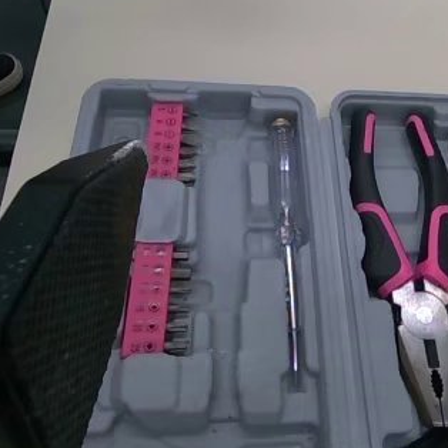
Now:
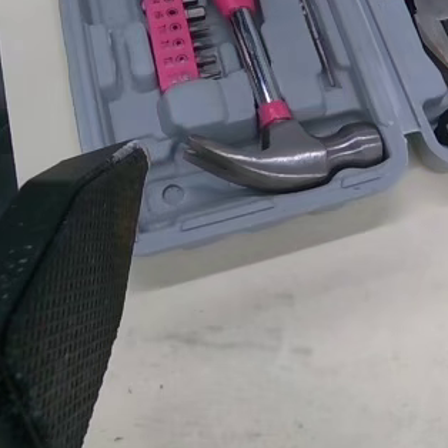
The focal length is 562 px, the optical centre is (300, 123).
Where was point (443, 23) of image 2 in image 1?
[425, 343]
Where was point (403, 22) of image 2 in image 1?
[384, 332]
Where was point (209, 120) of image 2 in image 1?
[157, 405]
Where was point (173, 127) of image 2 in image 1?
[119, 402]
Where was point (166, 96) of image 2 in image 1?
[124, 363]
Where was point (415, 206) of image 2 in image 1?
out of view
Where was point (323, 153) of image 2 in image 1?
out of view
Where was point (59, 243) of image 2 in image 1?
on the gripper
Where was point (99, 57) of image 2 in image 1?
hidden
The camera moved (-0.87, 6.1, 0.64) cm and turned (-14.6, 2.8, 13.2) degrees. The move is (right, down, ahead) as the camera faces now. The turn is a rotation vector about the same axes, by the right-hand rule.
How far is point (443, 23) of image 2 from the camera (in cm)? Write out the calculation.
Match in image 1: (425, 343)
Lens distortion: small
Corrected for the turn = (425, 343) rotated by (14.6, -2.8, -13.2) degrees = (418, 161)
Parallax in y = 161 − 23 = 138 px
Pixels from centre = 161 − 123 = 38 px
Depth = (focal length × move down − pixels from centre × move ahead) ÷ parallax = (562 × 6.1 − 38 × 0.64) ÷ 138 = (3428.2 − 24.32) ÷ 138 = 3403.88 ÷ 138 = 24.7 cm
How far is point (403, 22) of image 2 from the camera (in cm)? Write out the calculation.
Match in image 1: (384, 332)
Lens distortion: small
Corrected for the turn = (384, 332) rotated by (14.6, -2.8, -13.2) degrees = (379, 161)
Parallax in y = 161 − 22 = 139 px
Pixels from centre = 161 − 123 = 38 px
Depth = (focal length × move down − pixels from centre × move ahead) ÷ parallax = (562 × 6.1 − 38 × 0.64) ÷ 139 = (3428.2 − 24.32) ÷ 139 = 3403.88 ÷ 139 = 24.5 cm
